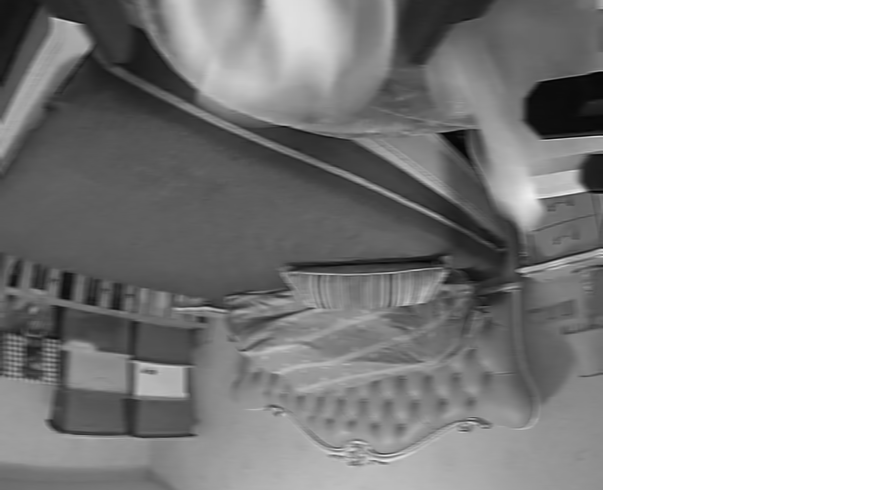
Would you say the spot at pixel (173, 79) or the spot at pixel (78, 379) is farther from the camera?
The spot at pixel (78, 379)
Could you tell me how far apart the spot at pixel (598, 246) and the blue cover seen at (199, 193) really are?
1.55 m
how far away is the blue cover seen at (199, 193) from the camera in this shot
0.80 m
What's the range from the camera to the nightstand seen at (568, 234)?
1.51 m
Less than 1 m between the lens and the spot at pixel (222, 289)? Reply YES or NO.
NO
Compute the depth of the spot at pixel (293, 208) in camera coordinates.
0.88 m
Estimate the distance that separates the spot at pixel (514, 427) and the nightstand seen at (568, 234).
0.99 m
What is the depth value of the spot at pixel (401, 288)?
1.38 m
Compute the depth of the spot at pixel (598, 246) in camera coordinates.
1.41 m
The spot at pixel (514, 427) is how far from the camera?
1.77 m
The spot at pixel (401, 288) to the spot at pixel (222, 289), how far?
0.99 m
